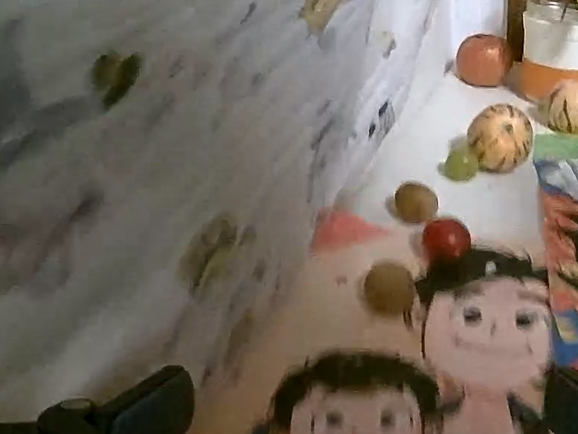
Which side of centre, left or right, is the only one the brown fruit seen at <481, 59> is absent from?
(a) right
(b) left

(b)

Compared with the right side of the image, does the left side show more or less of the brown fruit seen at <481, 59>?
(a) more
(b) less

(b)

